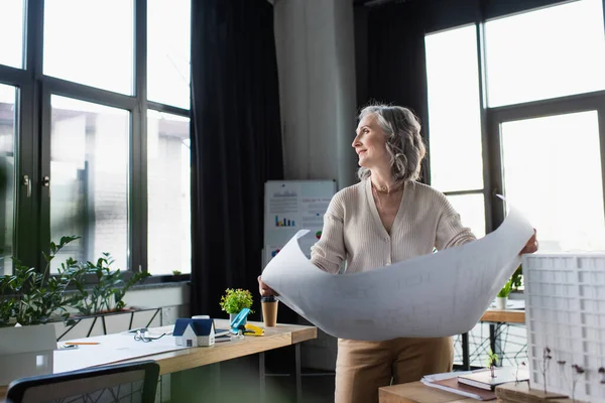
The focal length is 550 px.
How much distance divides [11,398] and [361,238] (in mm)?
1005

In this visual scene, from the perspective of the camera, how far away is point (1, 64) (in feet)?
10.9

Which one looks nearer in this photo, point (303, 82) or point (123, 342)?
point (123, 342)

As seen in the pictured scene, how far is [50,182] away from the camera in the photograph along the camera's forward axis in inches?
139

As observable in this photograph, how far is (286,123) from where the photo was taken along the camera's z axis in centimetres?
549

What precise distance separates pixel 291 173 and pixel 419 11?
1963 millimetres

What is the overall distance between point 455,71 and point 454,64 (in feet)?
0.20

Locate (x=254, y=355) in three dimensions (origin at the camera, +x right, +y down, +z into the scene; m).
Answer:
(-0.39, 1.26, 4.50)

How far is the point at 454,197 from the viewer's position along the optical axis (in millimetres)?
4996

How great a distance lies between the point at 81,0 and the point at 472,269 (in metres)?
3.81

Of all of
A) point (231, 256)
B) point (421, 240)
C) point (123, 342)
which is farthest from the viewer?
point (231, 256)

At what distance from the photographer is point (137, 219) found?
4.09 metres

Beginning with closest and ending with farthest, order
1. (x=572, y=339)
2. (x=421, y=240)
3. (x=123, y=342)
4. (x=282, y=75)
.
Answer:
1. (x=572, y=339)
2. (x=421, y=240)
3. (x=123, y=342)
4. (x=282, y=75)

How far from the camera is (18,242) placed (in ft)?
1.66

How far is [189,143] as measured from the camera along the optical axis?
4.63 metres

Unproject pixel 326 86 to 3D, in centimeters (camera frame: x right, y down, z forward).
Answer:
(23, -110, 524)

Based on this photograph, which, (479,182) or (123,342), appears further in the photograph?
(479,182)

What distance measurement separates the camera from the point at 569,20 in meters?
4.49

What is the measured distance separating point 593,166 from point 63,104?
13.0 ft

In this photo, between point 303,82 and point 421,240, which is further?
point 303,82

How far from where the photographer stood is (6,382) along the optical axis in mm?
1335

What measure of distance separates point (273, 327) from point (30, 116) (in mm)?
2131

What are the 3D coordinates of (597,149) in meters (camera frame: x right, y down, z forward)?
(2.32, -0.41, 4.32)
